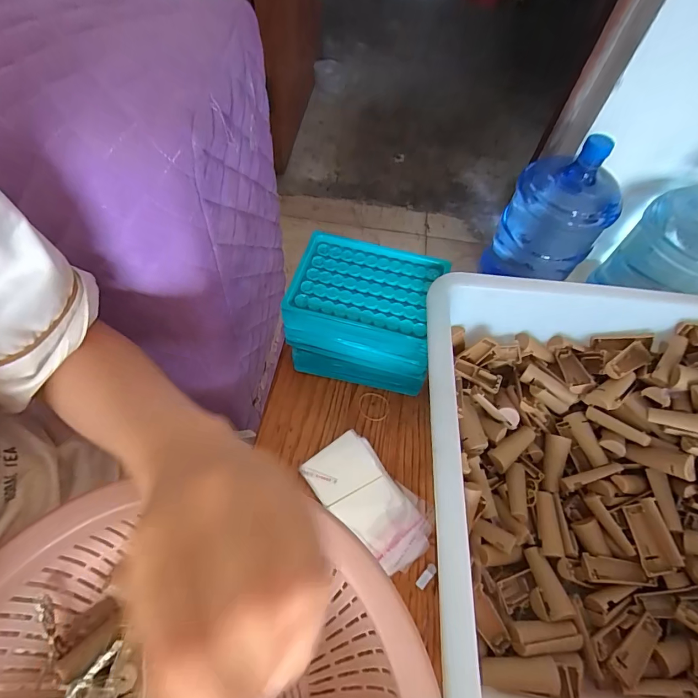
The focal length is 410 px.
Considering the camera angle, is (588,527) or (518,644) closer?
(518,644)

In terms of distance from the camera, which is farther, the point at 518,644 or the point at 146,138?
the point at 518,644

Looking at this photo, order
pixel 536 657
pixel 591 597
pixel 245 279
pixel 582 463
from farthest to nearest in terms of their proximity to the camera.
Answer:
pixel 245 279 → pixel 582 463 → pixel 591 597 → pixel 536 657

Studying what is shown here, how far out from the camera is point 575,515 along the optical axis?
341 mm

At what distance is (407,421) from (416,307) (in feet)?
0.411

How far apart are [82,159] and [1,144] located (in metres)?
0.054

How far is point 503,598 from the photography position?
0.305 meters

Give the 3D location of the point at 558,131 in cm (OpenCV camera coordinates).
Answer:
(49.0, -50.8, 95.4)

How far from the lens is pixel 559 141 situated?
97.2 centimetres

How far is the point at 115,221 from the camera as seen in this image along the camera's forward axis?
0.960 ft

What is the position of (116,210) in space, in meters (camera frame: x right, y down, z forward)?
(-0.163, -0.097, 0.286)

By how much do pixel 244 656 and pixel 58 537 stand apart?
202 millimetres

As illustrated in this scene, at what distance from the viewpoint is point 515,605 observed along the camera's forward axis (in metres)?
0.304

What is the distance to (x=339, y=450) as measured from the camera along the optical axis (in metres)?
0.373

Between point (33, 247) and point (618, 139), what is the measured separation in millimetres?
1096

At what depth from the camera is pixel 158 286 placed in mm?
336

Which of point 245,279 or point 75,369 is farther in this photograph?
point 245,279

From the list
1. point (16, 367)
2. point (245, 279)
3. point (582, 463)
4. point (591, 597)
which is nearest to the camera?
point (16, 367)

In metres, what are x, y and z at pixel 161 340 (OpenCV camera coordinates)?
(-0.176, -0.008, 0.384)

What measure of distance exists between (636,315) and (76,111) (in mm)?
453

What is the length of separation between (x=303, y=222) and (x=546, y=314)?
1038 mm

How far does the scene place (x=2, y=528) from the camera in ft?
0.846

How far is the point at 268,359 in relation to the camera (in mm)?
580
